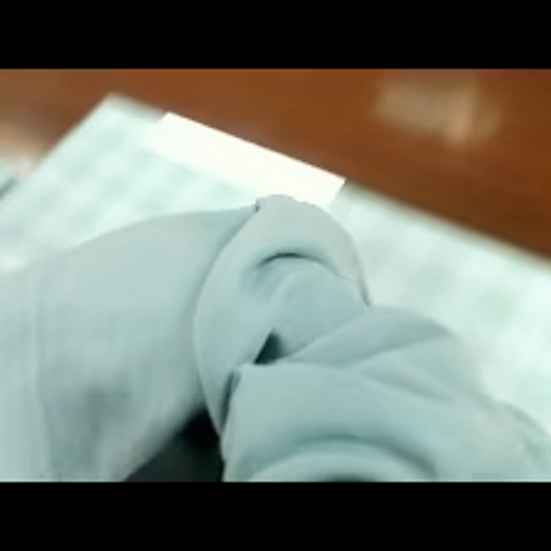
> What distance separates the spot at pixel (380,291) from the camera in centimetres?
66.0 cm.
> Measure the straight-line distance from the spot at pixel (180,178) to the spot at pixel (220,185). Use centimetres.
5.8 cm.
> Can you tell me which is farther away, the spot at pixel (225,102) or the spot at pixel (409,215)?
The spot at pixel (225,102).
